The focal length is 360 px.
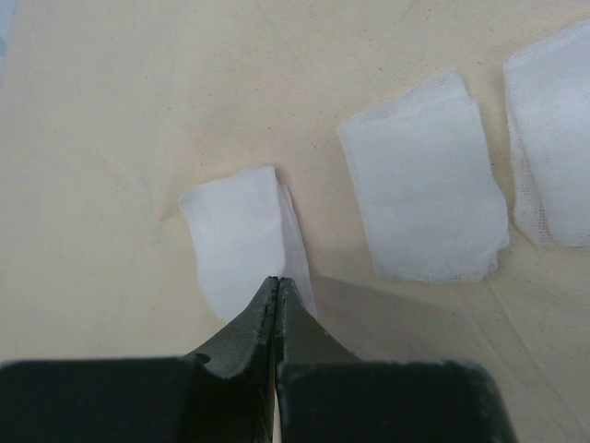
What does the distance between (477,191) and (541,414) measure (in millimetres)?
82

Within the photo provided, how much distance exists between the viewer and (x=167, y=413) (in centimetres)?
3.0

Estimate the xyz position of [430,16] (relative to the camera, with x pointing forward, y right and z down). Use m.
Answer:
(0.132, 0.048, -0.077)

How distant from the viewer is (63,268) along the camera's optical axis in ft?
0.767

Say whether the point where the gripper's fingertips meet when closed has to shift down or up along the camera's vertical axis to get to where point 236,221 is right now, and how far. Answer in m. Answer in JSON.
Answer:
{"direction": "up", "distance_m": 0.026}

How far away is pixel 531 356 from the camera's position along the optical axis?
0.126 m

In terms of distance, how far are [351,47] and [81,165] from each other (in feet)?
0.576

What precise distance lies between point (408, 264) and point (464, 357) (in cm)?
4.1

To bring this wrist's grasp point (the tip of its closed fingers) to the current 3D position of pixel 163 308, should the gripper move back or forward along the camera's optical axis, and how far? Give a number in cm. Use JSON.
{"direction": "forward", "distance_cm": 5.1}

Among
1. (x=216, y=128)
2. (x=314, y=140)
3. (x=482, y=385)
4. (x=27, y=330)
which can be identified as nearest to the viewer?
(x=482, y=385)

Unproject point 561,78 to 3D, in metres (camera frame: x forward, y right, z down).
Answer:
(0.111, 0.081, -0.045)

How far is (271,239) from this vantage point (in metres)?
0.162

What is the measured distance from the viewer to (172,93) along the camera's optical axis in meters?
0.184

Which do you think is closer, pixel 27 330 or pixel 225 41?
pixel 225 41

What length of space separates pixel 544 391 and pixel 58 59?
301 millimetres

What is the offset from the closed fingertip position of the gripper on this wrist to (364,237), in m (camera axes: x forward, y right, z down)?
(0.000, 0.034, -0.019)

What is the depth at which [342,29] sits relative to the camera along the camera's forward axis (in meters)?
0.146

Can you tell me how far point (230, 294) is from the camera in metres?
0.174

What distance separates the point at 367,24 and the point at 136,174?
0.141 m

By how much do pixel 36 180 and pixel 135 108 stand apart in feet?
0.338

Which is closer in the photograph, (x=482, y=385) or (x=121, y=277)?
(x=482, y=385)

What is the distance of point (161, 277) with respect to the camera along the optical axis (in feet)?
0.648

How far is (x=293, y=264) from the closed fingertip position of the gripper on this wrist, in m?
0.014

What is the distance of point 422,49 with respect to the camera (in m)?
0.134

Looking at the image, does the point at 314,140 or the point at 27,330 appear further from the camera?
the point at 27,330

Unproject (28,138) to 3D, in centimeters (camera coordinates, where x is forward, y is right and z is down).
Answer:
(23.9, -18.4, -5.8)

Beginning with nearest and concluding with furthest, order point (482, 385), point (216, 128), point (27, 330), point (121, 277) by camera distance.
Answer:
point (482, 385), point (216, 128), point (121, 277), point (27, 330)
